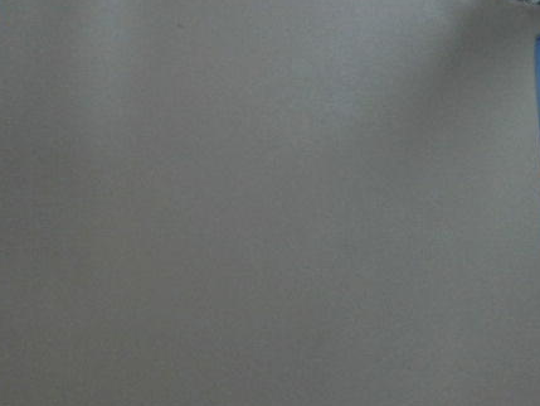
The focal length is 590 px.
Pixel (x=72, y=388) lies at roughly 29.3 cm from the camera.
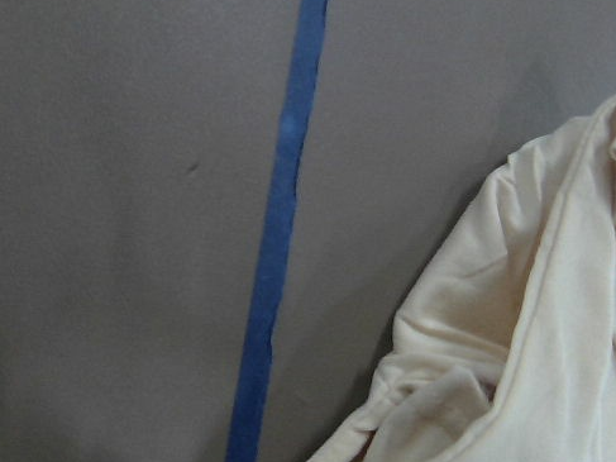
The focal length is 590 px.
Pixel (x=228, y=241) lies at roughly 16.0 cm from the camera.
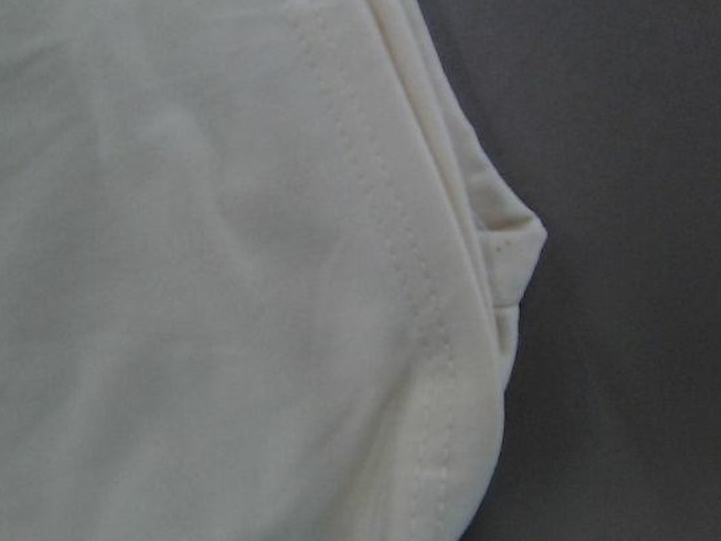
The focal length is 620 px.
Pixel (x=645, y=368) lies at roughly 16.0 cm from the camera.
